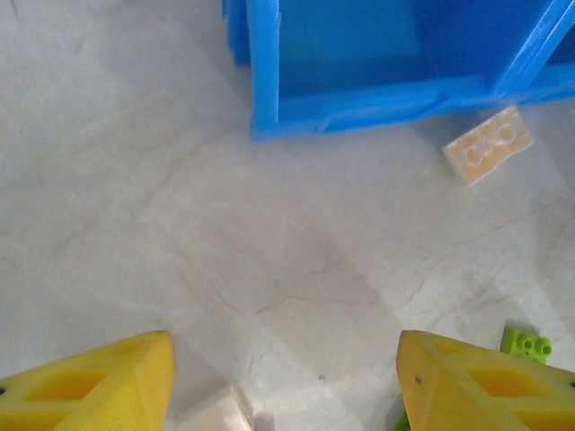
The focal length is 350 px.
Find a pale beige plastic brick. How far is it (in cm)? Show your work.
Pixel: (476, 153)
Edge pixels: (477, 126), (501, 163)
Size in the image = sqrt((501 - 477)^2 + (163 - 126)^2) = 44 px
True size ≈ 3.1 cm
Distance from the camera = focal length * true size / size in the image = 350 * 3.1 / 44 = 24.7 cm
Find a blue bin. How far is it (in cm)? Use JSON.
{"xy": [340, 65], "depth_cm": 24.8}
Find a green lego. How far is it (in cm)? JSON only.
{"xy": [517, 343], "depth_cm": 25.6}
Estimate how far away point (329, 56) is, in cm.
24.7
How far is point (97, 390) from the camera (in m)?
0.063
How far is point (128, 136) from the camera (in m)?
0.226
